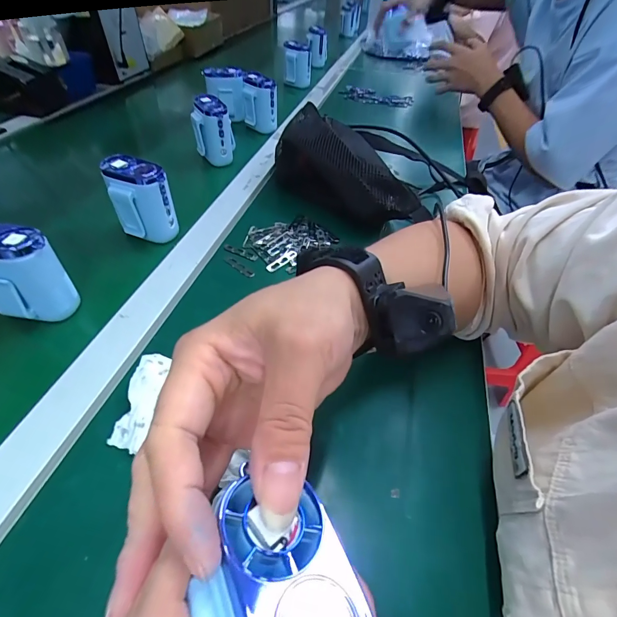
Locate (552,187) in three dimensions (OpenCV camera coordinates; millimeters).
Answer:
(478, -238, 699)

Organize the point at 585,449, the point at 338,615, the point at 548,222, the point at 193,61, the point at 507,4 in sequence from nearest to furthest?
the point at 338,615 < the point at 585,449 < the point at 548,222 < the point at 507,4 < the point at 193,61

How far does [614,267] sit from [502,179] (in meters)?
0.83

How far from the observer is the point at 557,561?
16.6cm

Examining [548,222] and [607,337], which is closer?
[607,337]

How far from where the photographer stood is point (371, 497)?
0.24 metres

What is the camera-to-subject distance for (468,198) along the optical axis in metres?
0.30

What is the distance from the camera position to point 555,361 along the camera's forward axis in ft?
0.72

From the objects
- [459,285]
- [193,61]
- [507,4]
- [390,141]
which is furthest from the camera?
[193,61]

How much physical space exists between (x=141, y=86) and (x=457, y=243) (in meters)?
0.89

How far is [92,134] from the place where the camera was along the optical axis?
768 mm

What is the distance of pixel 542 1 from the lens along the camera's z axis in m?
0.67

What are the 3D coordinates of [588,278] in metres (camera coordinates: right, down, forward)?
(0.160, -0.017, 0.203)

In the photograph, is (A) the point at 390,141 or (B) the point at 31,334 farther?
(A) the point at 390,141

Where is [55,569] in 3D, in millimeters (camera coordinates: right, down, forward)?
(-146, 150, 206)

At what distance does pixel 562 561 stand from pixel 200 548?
6.55 inches

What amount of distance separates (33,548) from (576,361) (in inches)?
13.19

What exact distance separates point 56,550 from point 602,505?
11.37 inches

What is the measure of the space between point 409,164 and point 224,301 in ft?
1.24

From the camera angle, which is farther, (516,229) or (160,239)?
(160,239)

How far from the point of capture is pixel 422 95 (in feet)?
2.72

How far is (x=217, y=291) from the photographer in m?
0.38

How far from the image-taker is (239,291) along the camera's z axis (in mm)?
382
